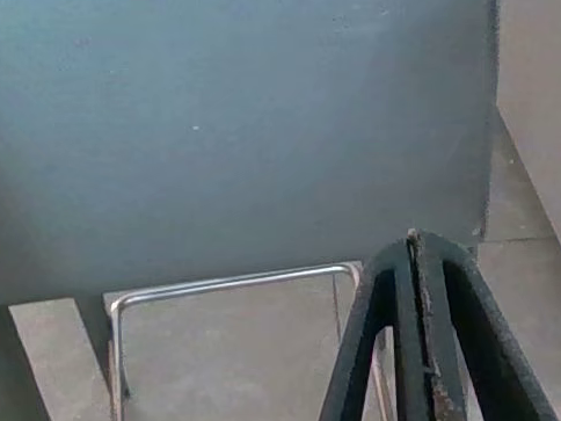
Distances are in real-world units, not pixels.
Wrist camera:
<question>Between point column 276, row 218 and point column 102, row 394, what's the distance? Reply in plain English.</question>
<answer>Measured point to point, point column 276, row 218 and point column 102, row 394 are 797 millimetres apart.</answer>
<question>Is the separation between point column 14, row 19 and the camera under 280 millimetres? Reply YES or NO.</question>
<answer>NO</answer>
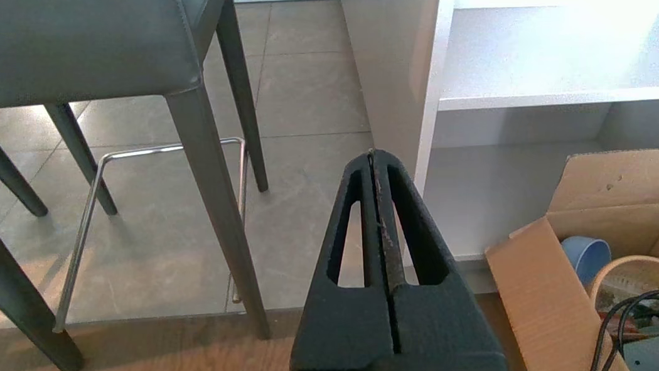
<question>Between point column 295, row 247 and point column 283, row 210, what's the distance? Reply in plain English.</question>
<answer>Measured point to point, point column 295, row 247 and point column 283, row 210 are 133 millimetres apart.</answer>
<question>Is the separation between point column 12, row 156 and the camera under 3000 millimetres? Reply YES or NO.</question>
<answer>YES</answer>
